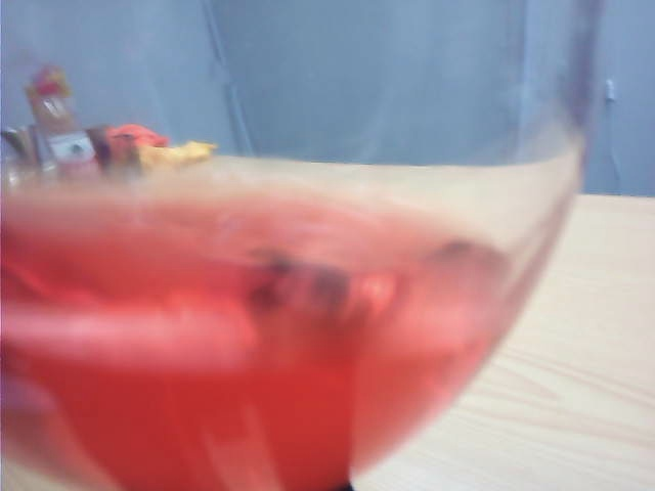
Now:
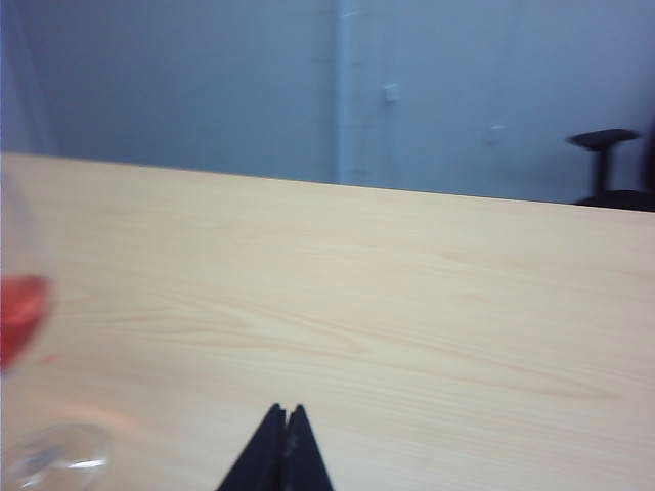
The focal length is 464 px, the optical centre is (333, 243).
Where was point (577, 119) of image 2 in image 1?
out of view
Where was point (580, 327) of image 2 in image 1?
out of view
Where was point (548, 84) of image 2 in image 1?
out of view
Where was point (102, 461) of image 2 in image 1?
out of view
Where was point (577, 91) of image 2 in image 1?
out of view
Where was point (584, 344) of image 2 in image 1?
out of view
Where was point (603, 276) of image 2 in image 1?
out of view
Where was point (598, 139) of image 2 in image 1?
out of view
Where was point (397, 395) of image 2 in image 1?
out of view
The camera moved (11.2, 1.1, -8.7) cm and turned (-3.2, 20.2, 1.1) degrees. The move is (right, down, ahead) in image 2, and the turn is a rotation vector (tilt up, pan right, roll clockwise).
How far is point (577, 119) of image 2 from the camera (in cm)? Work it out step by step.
Same point in image 1: out of view, so can't triangulate
Depth by eye ~ 166.8 cm
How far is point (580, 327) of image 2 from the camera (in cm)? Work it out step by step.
Same point in image 1: out of view, so can't triangulate
Depth by eye ~ 45.3 cm
